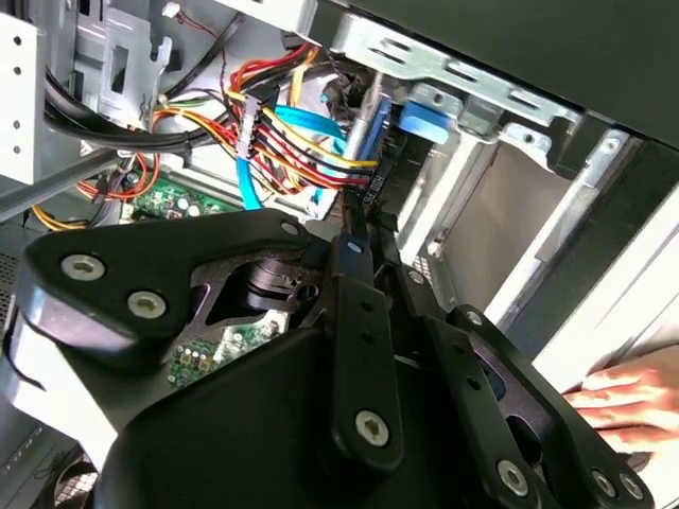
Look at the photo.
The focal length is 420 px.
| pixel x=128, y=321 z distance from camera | 7 cm |
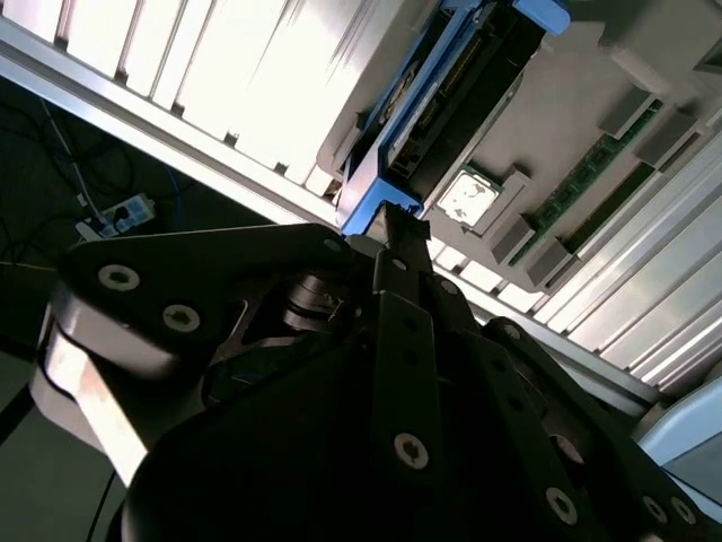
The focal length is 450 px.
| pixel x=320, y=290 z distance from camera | 11 cm |
